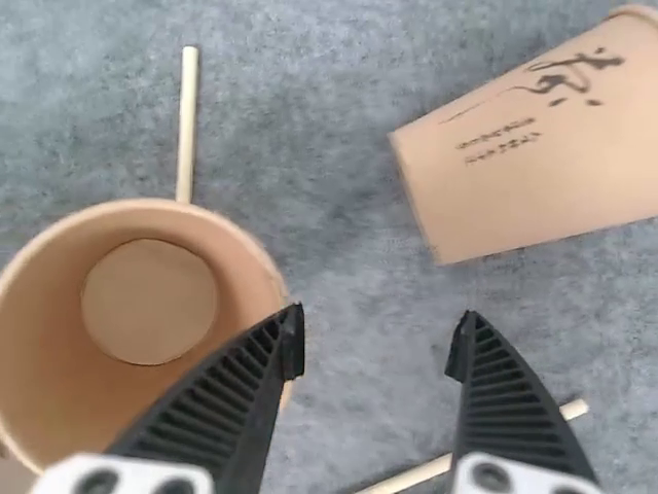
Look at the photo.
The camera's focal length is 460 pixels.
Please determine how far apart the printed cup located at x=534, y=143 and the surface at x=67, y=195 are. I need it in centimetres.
The distance is about 19.3 cm.

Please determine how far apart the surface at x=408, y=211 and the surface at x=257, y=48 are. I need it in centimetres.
The distance is about 9.8 cm.

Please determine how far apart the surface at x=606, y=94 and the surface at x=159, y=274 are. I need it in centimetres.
The distance is about 17.3 cm.

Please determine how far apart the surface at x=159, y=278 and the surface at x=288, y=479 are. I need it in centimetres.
The distance is about 10.3 cm.

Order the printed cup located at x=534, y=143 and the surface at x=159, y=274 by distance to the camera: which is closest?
The printed cup located at x=534, y=143, by the look of it.

